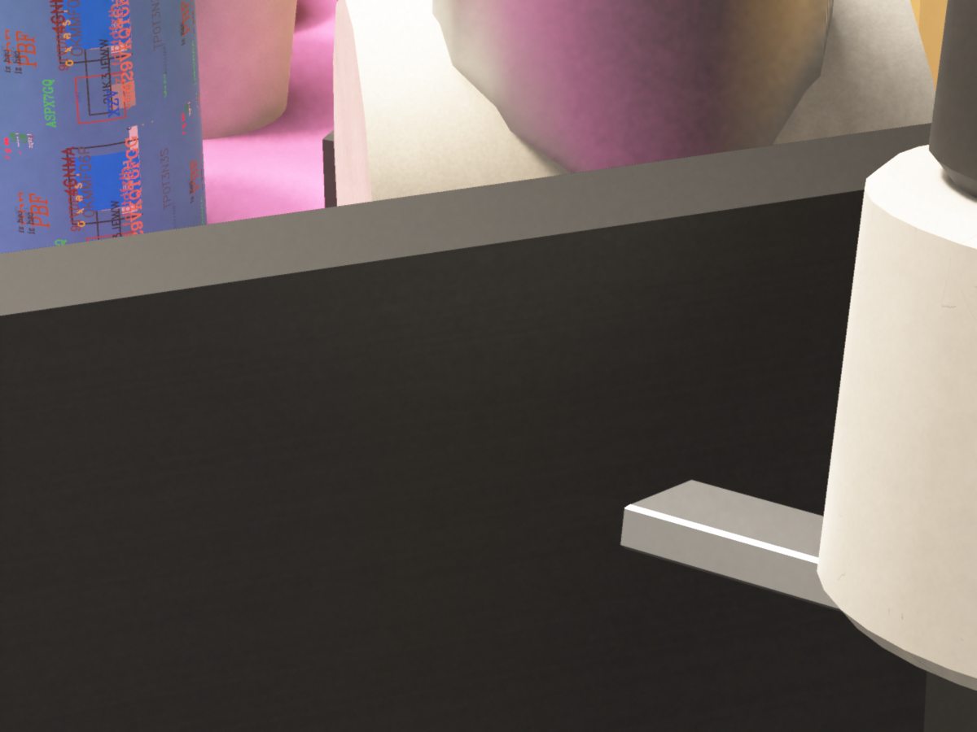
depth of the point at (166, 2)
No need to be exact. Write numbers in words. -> Ninety centimetres
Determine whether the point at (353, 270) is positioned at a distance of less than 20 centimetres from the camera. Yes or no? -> No
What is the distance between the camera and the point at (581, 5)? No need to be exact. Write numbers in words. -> Fifty-eight centimetres
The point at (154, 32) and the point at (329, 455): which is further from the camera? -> The point at (154, 32)
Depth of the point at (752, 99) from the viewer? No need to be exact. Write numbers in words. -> Sixty centimetres
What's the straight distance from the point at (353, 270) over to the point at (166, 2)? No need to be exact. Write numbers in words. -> Forty-nine centimetres
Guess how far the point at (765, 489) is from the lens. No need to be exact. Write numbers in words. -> Forty-six centimetres
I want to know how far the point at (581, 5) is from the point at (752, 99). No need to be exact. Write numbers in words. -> Four centimetres
